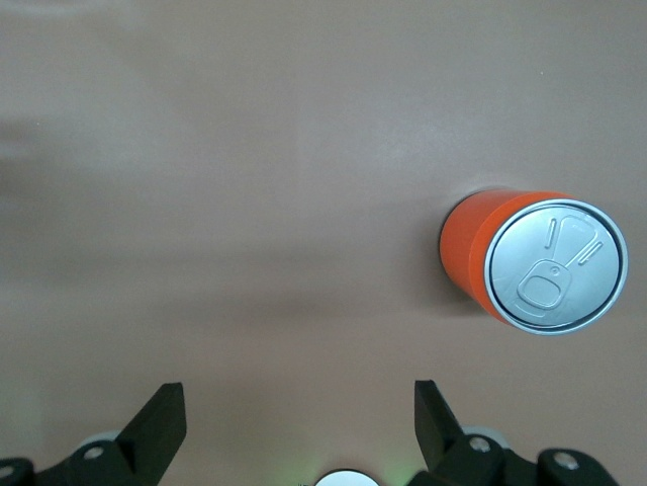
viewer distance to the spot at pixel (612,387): 67.7 cm.
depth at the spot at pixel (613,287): 45.4 cm.
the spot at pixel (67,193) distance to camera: 69.5 cm.
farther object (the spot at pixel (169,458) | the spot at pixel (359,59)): The spot at pixel (359,59).
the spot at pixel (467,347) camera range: 68.6 cm.
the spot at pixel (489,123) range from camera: 62.5 cm.
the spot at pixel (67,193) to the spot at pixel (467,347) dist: 76.3 cm.
